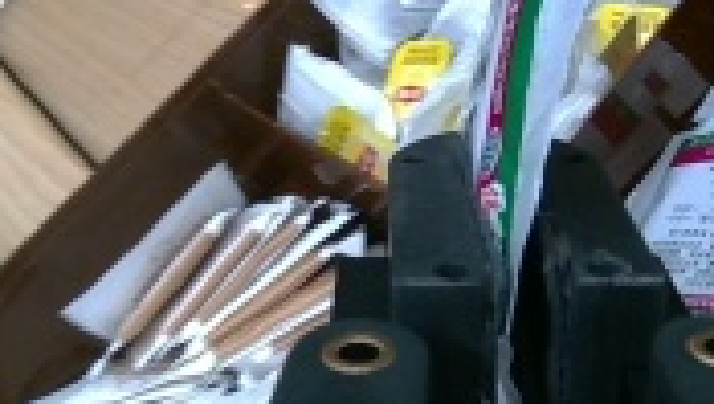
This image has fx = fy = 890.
Query: Tell me how far into the scene the surface at column 234, row 59 sits, measured from the camera. Answer in a sentence.
Result: The z-distance from the camera to the surface at column 234, row 59 is 30.9 centimetres.
Query: I'd like the distance from the camera to the surface at column 667, row 6. Answer in a sentence.
Result: The scene depth at the surface at column 667, row 6 is 27.7 centimetres.
Query: Determine whether the surface at column 707, row 238 is located at a distance greater than 60 centimetres from the camera. True or false?
Result: False.
Query: Work out how far the surface at column 654, row 6 is from the camera's viewpoint. Answer in a sentence.
Result: Relative to the camera, the surface at column 654, row 6 sits at a depth of 27.7 centimetres.
Query: So how far away from us is the surface at column 91, row 63 in this picture? Answer in a sentence.
Result: Along the camera's viewing axis, the surface at column 91, row 63 is 44.3 centimetres out.
